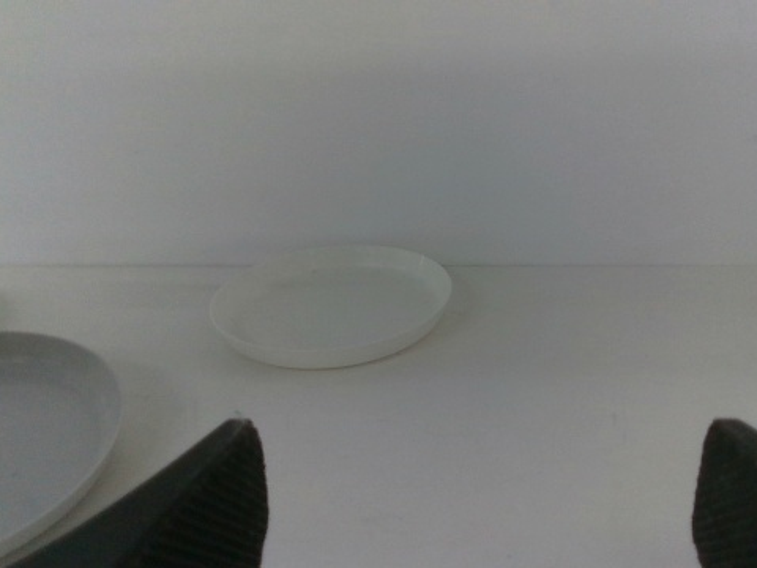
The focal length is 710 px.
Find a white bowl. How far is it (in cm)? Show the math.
Location: (335, 305)
Edges: (210, 315), (449, 300)
Apparent span = √((449 - 210)² + (315 - 300)²) = 239 px
Real span ≈ 18.3 cm
Depth = focal length × real span / apparent span = 710 × 18.3 / 239 = 54.4 cm
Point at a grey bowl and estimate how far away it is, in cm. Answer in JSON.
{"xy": [2, 426], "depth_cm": 43.8}
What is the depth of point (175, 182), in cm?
63.4
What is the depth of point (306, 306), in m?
0.579
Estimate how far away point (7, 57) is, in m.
0.598
